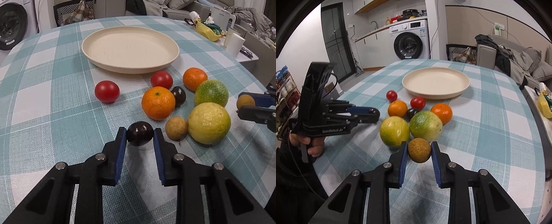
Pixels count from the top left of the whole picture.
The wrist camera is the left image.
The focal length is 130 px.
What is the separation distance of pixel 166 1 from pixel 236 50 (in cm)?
116.2

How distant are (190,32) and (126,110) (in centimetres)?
42.2

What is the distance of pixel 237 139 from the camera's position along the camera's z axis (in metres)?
0.153

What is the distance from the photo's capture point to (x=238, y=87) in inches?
8.96

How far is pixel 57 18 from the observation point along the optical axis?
109.8cm

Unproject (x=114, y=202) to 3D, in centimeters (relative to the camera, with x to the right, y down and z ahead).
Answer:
(-2.2, 8.7, 10.4)

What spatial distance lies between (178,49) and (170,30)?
0.209 meters

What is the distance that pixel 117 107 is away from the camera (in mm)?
171

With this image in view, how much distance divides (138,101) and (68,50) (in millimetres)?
216

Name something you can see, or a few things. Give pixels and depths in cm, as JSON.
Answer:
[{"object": "dark plum", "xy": [140, 136], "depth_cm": 11.6}, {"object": "bench", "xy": [35, 112], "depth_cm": 14.9}, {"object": "cream plate", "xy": [130, 50], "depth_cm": 25.6}]

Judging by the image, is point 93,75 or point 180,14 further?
point 180,14

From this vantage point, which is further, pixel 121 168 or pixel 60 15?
pixel 60 15

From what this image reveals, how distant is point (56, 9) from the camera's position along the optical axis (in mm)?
1020

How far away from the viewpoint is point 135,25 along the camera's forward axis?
14.83 inches

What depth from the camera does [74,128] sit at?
0.146 meters

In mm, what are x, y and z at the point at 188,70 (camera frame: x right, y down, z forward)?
(80, -64, 192)

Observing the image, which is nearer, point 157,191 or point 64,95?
point 157,191

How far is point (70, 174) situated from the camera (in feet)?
0.228
